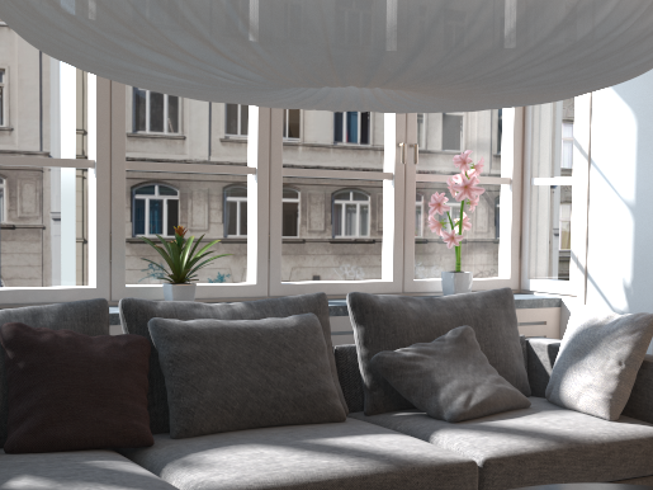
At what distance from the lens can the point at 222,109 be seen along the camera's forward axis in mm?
54535

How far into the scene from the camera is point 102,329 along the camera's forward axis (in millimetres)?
3959

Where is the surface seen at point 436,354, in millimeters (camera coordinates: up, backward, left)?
(-429, -4356, -431)

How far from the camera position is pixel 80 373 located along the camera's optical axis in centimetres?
371

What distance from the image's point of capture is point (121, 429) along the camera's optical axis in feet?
12.0

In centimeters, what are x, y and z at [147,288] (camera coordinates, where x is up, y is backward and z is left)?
(-18, -467, 72)

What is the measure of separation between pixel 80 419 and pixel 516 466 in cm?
142

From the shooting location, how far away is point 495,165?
53.8 meters

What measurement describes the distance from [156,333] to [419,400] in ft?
3.28

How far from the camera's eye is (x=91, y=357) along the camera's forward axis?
3.77 metres

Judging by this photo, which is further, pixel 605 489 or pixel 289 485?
pixel 289 485

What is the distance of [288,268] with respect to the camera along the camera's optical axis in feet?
178

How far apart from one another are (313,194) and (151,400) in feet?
165

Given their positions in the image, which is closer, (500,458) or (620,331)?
(500,458)

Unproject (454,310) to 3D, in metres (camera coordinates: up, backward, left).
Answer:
(-0.27, -4.64, -0.53)

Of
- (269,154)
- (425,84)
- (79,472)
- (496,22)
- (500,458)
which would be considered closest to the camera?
(496,22)

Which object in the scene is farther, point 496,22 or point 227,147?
point 227,147

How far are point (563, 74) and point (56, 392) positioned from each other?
85.2 inches

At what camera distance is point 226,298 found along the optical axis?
4.85m

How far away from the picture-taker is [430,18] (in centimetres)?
180

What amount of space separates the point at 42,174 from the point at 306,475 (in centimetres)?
5508

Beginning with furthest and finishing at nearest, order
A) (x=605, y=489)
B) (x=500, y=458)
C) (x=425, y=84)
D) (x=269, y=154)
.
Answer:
(x=269, y=154) → (x=500, y=458) → (x=605, y=489) → (x=425, y=84)

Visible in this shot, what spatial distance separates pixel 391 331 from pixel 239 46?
2.62 m
